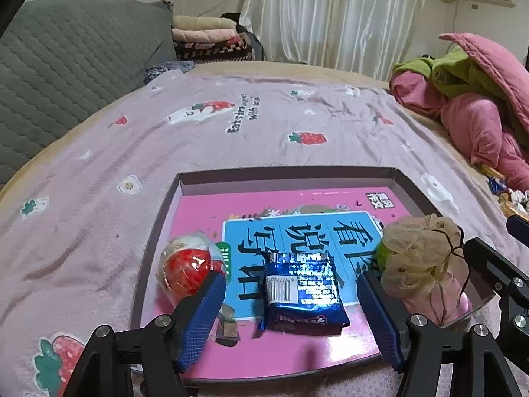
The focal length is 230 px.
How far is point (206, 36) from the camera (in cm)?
122.6
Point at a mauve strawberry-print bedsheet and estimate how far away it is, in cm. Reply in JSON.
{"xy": [246, 120], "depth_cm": 44.5}
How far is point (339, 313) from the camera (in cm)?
14.7
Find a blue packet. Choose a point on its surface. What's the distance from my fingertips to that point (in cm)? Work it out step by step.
Where the fingertips would meet: pixel (292, 273), depth ≈ 13.1 cm
Blue packet: pixel (300, 281), depth ≈ 15.9 cm
Ahead = object depth - fingertip depth = 15.9 - 13.1 = 2.8 cm
Right of the fingertips ≈ 0.5 cm
Down from the fingertips ≈ 1.4 cm
Total distance = √(ahead² + right² + down²) = √(2.8² + 0.5² + 1.4²) = 3.2 cm
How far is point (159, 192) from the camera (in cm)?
25.8
